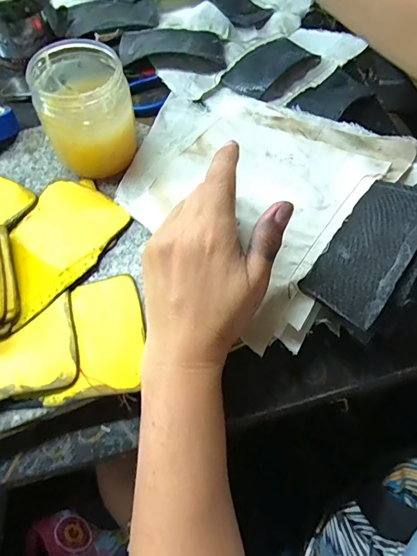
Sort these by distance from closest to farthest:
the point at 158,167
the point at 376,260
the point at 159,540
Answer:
the point at 159,540 < the point at 376,260 < the point at 158,167

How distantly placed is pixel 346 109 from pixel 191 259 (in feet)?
0.90

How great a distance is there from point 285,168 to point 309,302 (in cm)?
12.6

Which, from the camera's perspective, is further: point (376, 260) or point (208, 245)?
point (376, 260)

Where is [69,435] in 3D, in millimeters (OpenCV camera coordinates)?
(-98, 111, 272)

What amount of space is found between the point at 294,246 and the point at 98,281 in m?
0.15

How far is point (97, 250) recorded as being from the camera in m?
0.31

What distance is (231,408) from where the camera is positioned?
0.28 m

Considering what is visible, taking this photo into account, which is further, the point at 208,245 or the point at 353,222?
the point at 353,222

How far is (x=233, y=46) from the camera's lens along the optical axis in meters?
0.46

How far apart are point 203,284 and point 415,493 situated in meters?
0.26

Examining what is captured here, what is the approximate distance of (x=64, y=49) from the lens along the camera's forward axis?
30.7cm

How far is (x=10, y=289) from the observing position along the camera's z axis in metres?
0.28

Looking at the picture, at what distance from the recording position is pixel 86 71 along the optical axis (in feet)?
1.08

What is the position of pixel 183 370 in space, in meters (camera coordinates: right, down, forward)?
(-0.015, 0.057, 0.236)

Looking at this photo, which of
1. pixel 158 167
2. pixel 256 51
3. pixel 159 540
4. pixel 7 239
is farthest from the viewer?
pixel 256 51

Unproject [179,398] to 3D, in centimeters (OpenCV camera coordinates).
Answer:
(-1.8, 7.3, 23.3)

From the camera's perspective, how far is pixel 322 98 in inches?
16.03

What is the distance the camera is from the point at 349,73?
1.435 feet

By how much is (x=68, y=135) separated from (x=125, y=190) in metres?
0.06

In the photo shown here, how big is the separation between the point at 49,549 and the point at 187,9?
30.42 inches

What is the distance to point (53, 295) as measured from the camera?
290mm
